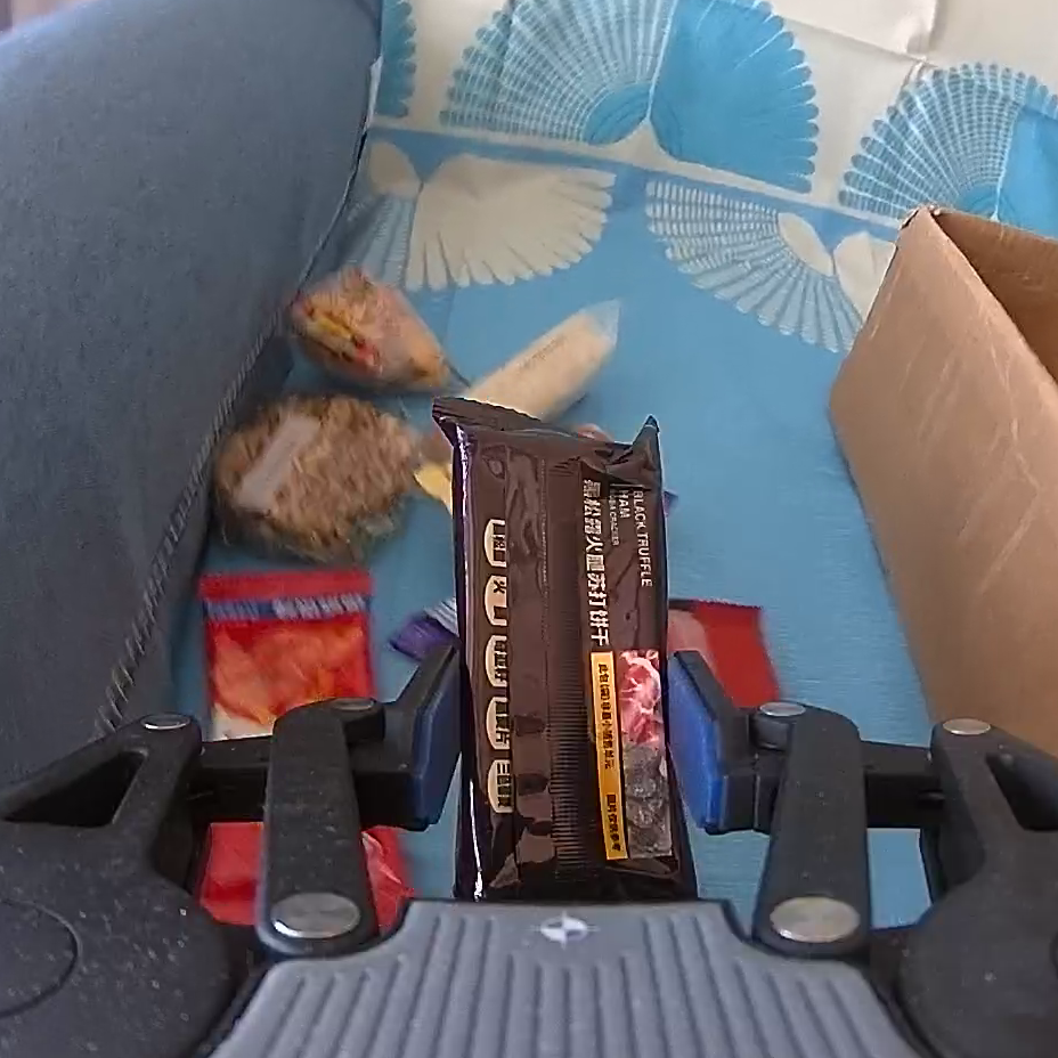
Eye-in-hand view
### If the camera may only move in a straight line, which of the dark brown cracker pack at x=562, y=615 or the red packet at x=287, y=649 is the shorter trip to bump?
[A] the dark brown cracker pack
[B] the red packet
[A] the dark brown cracker pack

### If you were aiming the camera, would you swing it left or right to put the red packet at x=287, y=649 dead centre?
[A] right
[B] left
[B] left

### From the camera's view, which way should the dark brown cracker pack at x=562, y=615 not be slid if it is meant to get closer to the round brown biscuit pack at x=311, y=479 sideways: right or left?
[A] right
[B] left
[A] right

### Suppose the camera faces due south. Is the dark brown cracker pack at x=562, y=615 on the east or west side of the round brown biscuit pack at x=311, y=479?
[A] west
[B] east
[A] west

### If a box is put right beside the striped wrapped snack at x=358, y=331 on its right-hand side in the picture, is it horizontally closer to the pale stick pack at x=550, y=364 than the striped wrapped snack at x=358, y=331 is?
[A] no
[B] yes
[B] yes

### Suppose the picture is shown in a mirror. Does the striped wrapped snack at x=358, y=331 then appear on the right?
[A] no
[B] yes
[B] yes

